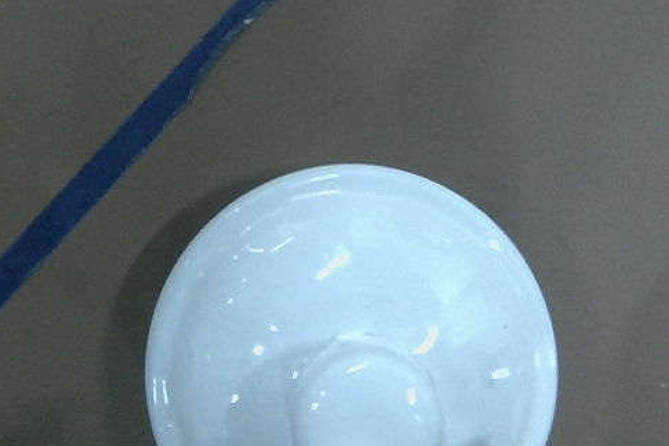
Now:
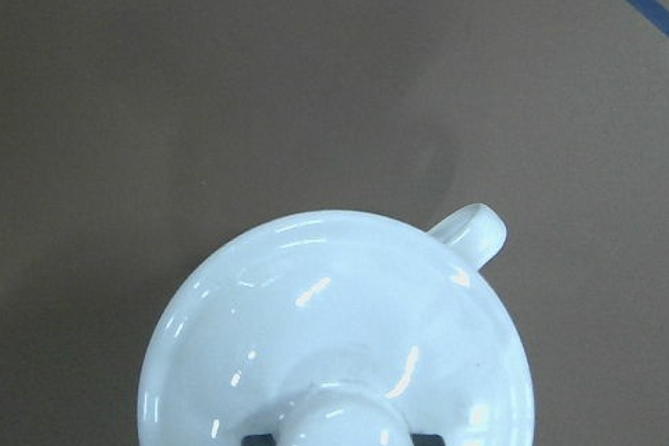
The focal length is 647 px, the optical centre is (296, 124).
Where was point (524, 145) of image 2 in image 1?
out of view
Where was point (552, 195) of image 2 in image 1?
out of view
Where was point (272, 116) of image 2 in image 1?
out of view
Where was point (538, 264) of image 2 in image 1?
out of view
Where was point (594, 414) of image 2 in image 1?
out of view
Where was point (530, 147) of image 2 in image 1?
out of view
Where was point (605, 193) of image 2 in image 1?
out of view
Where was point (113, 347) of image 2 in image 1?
out of view
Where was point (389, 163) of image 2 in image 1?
out of view
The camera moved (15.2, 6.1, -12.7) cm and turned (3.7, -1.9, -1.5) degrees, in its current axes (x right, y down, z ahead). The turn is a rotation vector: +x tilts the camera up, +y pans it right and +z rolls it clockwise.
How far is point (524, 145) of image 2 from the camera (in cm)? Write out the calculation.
Match in image 1: out of view, so can't triangulate
Estimated depth: about 29.9 cm
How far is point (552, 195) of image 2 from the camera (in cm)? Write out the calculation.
Match in image 1: out of view, so can't triangulate
Estimated depth: about 29.6 cm
